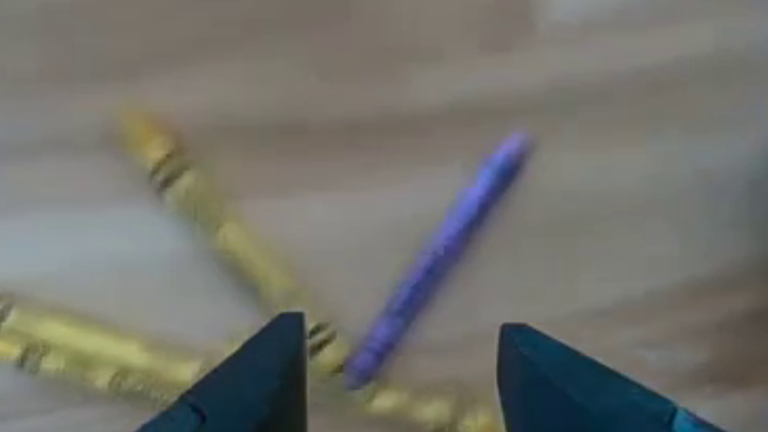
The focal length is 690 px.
(1) Along the gripper's pointing direction, how far is the fingertip plane from the purple crayon at pixel <436, 258> in cm? Round it.
Solution: 8 centimetres.
(2) left or right to line up w/ the purple crayon at pixel <436, 258>?
Solution: Right.
